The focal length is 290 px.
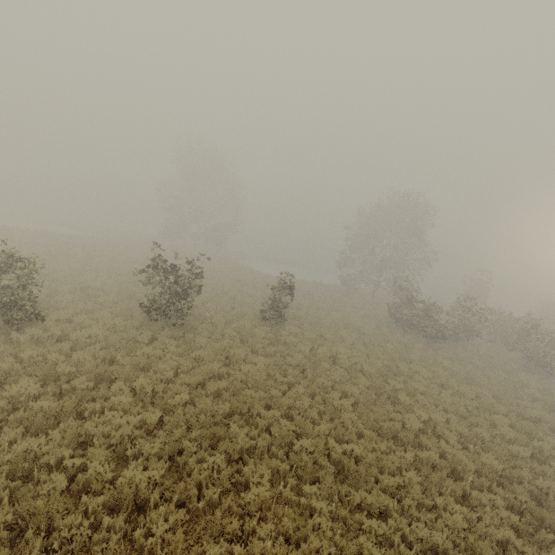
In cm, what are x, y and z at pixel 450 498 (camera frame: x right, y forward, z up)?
(443, 734, -564)

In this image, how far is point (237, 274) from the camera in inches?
1353

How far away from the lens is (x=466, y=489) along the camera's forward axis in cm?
777

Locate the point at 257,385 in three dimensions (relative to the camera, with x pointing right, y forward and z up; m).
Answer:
(-0.70, 10.42, -3.92)

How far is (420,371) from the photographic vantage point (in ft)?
51.0

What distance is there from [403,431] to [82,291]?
55.5 ft

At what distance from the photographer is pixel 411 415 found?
10235 millimetres

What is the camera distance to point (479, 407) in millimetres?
12399

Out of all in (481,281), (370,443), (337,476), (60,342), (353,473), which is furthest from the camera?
(481,281)

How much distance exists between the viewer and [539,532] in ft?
21.4

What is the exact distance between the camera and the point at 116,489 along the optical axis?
5649mm

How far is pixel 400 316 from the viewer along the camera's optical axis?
81.6ft

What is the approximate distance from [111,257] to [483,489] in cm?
2927

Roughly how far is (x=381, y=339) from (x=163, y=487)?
17.1 meters

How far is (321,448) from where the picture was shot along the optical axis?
7.89 m

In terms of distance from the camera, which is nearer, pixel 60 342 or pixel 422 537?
pixel 422 537

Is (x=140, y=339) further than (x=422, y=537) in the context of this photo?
Yes

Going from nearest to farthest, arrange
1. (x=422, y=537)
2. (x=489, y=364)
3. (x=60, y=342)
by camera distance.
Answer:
(x=422, y=537)
(x=60, y=342)
(x=489, y=364)

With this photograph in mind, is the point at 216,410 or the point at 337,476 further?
the point at 216,410
